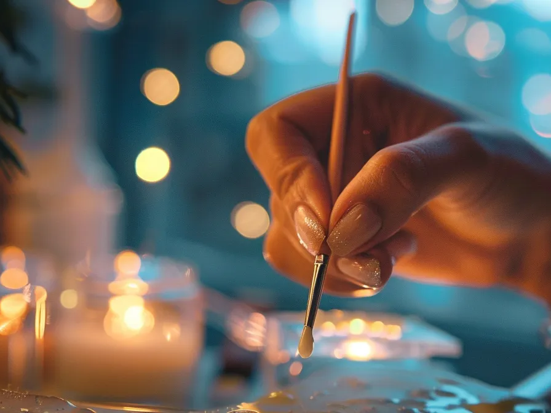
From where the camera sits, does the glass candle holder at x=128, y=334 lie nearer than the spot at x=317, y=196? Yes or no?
no
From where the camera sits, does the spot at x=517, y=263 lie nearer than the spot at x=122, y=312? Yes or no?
no
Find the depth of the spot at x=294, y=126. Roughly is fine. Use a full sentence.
Looking through the camera, the spot at x=294, y=126 is about 368 mm away.
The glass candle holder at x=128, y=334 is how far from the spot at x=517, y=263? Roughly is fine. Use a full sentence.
The vector from the spot at x=517, y=263 to the glass candle holder at x=128, y=334 has a length of 217 mm.
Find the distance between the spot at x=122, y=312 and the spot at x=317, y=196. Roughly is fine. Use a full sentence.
The 3D distance between the spot at x=122, y=312 and the spot at x=317, y=196 comes to 150 mm.
